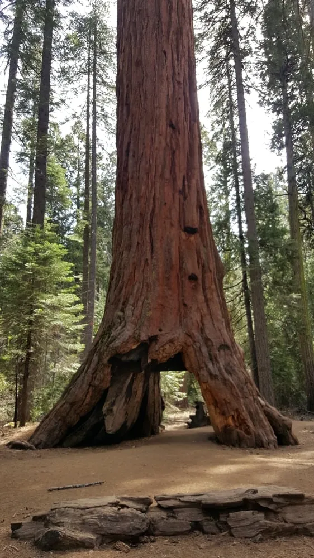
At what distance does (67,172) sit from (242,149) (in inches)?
735

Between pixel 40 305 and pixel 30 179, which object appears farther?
pixel 30 179

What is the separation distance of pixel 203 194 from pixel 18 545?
6.16 meters

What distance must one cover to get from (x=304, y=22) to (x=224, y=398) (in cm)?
1746

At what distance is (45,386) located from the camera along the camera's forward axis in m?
11.7

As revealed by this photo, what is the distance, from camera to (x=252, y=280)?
42.7 ft

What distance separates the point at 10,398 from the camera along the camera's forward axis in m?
13.0

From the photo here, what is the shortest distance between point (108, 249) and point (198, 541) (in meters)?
21.9

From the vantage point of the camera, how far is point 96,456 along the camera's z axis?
5.25 metres

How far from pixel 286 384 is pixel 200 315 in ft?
34.4

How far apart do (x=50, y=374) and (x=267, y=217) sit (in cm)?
996

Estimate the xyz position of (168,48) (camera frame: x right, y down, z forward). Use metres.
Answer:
(0.22, -4.47, 7.54)

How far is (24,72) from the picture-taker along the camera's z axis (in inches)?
634

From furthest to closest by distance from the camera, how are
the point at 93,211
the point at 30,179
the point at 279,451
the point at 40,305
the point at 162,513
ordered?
the point at 30,179
the point at 93,211
the point at 40,305
the point at 279,451
the point at 162,513

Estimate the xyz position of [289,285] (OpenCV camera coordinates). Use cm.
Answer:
(507, 27, 1490)

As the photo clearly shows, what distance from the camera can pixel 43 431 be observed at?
20.4ft

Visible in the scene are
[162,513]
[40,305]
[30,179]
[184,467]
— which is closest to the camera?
[162,513]

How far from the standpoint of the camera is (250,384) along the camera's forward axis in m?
6.15

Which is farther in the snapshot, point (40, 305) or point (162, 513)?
point (40, 305)

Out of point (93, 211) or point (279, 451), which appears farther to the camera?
point (93, 211)

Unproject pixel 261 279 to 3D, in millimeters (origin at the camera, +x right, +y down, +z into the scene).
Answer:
(3580, 29, 13312)

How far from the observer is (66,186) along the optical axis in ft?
78.6

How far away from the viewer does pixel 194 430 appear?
7922 mm
